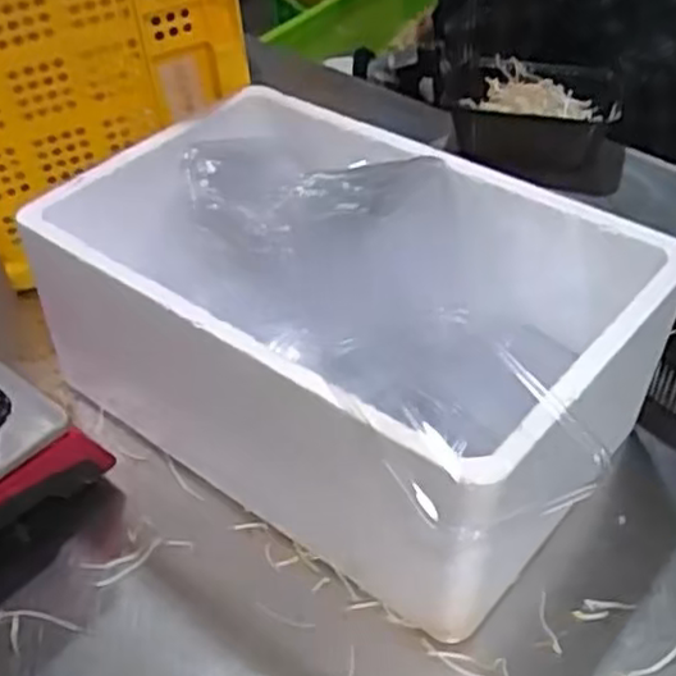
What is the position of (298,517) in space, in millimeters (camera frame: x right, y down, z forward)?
(-32, 149, 690)

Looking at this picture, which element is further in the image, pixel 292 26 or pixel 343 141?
pixel 292 26

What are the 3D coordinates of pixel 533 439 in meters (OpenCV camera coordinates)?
(0.120, 0.063, 0.525)

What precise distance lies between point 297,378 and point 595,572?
12.09 inches

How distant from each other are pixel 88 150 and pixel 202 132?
0.437 feet

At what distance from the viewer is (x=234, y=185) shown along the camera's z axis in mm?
858

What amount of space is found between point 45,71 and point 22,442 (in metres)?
0.39

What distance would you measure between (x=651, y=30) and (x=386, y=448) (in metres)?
1.10

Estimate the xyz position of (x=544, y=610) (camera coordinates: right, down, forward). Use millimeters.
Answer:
(161, 212, 652)

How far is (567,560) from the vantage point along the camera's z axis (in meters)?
0.69

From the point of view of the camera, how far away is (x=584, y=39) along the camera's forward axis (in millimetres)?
1386

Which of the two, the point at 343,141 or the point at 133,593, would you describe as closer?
the point at 133,593

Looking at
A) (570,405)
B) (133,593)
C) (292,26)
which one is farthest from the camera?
(292,26)

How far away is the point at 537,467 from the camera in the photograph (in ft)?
1.76

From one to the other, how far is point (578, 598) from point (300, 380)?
29.4 cm

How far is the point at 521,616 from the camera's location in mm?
647

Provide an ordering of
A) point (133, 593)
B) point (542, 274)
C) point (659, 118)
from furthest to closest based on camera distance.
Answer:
point (659, 118) → point (542, 274) → point (133, 593)

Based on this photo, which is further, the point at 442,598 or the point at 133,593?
the point at 133,593

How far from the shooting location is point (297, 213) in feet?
2.59

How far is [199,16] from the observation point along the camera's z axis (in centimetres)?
84.4

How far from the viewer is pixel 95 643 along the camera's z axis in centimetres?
63.4

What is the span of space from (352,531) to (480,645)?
0.13 metres

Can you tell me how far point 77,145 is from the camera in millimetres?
883
